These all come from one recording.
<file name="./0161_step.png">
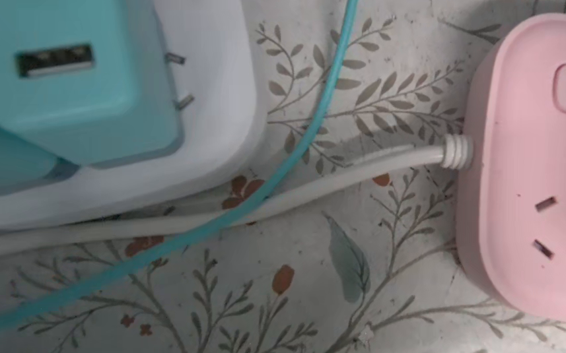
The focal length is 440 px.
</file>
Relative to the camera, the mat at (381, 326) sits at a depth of 15.9 cm.
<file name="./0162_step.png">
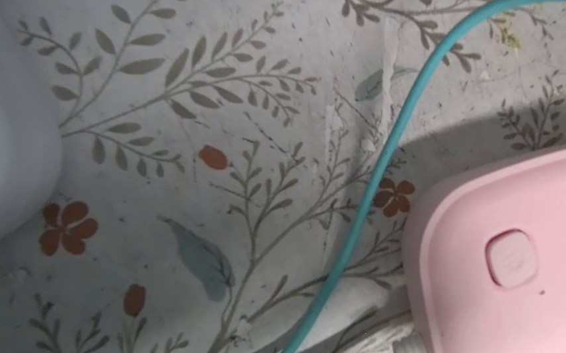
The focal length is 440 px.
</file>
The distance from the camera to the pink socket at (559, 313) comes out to 12.4 cm.
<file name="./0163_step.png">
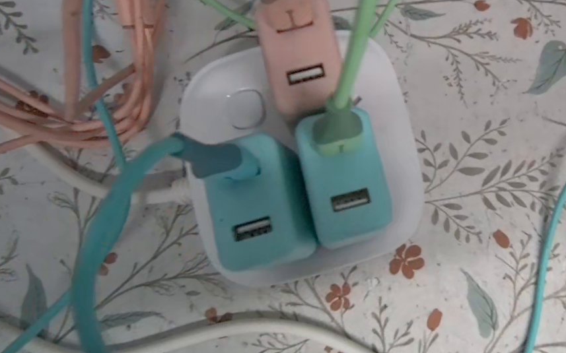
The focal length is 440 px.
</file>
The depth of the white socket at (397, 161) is 18.7 cm.
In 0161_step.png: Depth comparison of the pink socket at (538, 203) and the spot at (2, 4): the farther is the pink socket at (538, 203).
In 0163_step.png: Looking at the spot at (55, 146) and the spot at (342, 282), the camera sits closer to the spot at (342, 282).
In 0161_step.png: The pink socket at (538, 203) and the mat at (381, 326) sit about 6.9 cm from each other.
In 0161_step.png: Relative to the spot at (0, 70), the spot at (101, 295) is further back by 7.3 cm.
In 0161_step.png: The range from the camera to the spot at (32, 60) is 9.8 cm.
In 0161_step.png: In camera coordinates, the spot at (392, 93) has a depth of 16.6 cm.
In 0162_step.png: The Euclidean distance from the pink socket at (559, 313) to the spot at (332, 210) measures 8.1 cm.
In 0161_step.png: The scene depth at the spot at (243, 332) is 16.3 cm.
